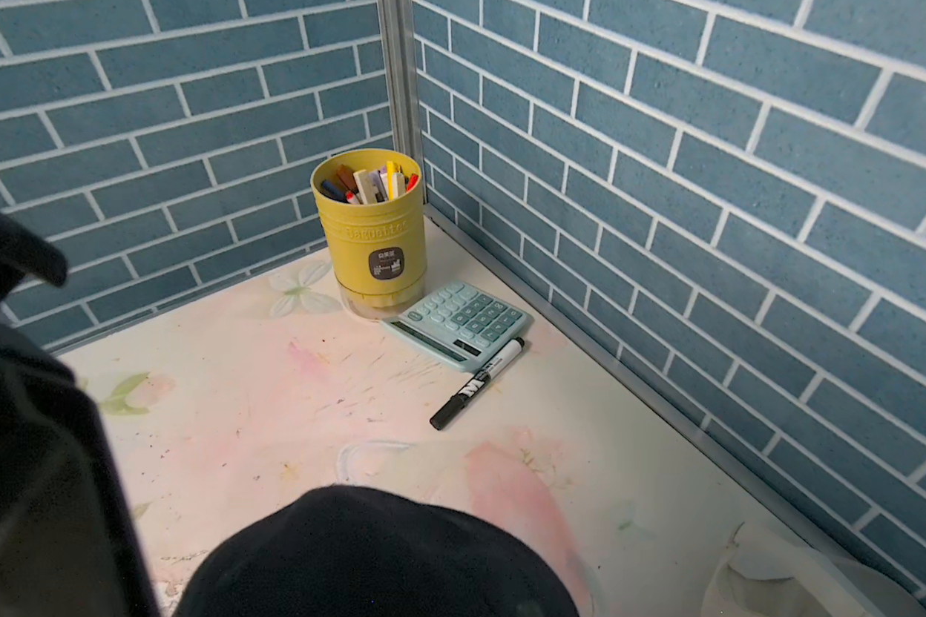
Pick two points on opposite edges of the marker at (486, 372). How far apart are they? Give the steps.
Actual size ≈ 14.5 cm
Edges: (433, 426), (521, 338)
Size in pixels = √((521 - 433)² + (426 - 338)²) = 124 px
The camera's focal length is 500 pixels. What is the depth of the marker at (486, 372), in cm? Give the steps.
Depth = focal length · actual size / size in pixels = 500 · 14.5 / 124 = 58.5 cm
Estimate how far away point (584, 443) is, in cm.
52.4
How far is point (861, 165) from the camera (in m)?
0.332
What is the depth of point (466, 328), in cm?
59.3
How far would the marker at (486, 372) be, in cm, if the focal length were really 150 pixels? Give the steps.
Depth = focal length · actual size / size in pixels = 150 · 14.5 / 124 = 17.5 cm
